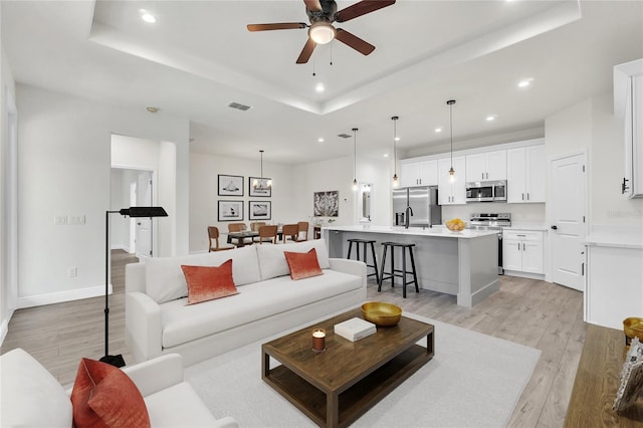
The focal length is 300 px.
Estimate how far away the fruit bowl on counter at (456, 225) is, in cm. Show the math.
Opposite edges: (445, 224), (465, 224)
Actual size ~ 31.1 cm
Size in the image = 465 - 445 = 20 px
Distance = focal length * actual size / size in the image = 300 * 31.1 / 20 = 466.5 cm
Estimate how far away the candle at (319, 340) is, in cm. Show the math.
Opposite edges: (318, 328), (318, 352)
Actual size ~ 14.8 cm
Size in the image = 352 - 328 = 24 px
Distance = focal length * actual size / size in the image = 300 * 14.8 / 24 = 185.0 cm
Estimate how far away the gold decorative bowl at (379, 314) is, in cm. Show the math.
Opposite edges: (361, 310), (402, 314)
Actual size ~ 32.4 cm
Size in the image = sqrt((402 - 361)**2 + (314 - 310)**2) = 41 px
Distance = focal length * actual size / size in the image = 300 * 32.4 / 41 = 237.1 cm
